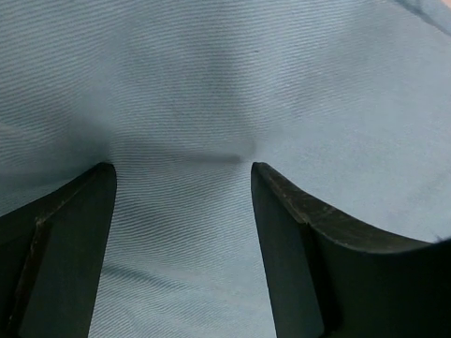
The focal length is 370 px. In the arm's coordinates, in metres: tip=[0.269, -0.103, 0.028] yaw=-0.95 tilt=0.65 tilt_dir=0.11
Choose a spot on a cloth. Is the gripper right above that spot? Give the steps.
Cloth: pixel (166, 39)
Spot straight below the gripper: (178, 163)
Error right in the picture: about -0.004 m
Error up in the picture: about 0.051 m
Picture right, in the arm's axes = (cos(yaw), sin(yaw)) = (cos(-0.95), sin(-0.95)) = (0.582, -0.813)
Picture up, in the arm's axes = (-sin(yaw), cos(yaw)) = (0.813, 0.582)
Move = error right * picture right + error up * picture up = -0.004 * (0.582, -0.813) + 0.051 * (0.813, 0.582) = (0.039, 0.033) m
Goal = tip + move = (0.269, -0.103) + (0.039, 0.033) = (0.308, -0.070) m
Distance to move = sqrt(0.039^2 + 0.033^2) = 0.051 m
Lined up (within 0.02 m)? 0.051 >= 0.02, so no
